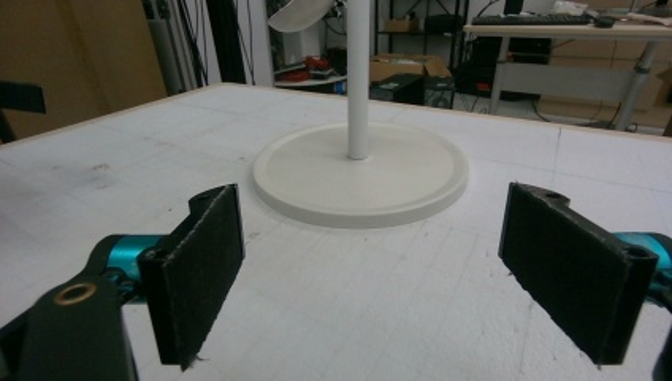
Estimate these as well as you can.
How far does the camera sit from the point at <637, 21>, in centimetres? 127.0
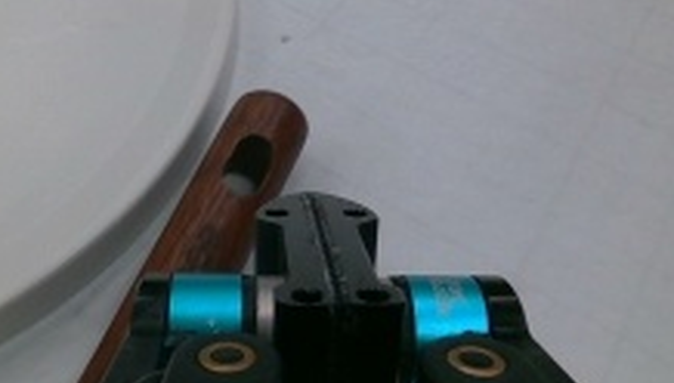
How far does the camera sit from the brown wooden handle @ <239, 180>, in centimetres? 12.6
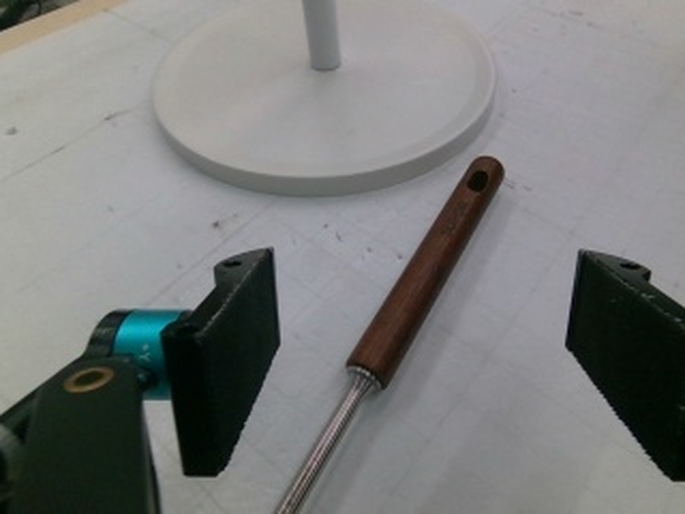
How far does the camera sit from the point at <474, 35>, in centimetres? 30.4
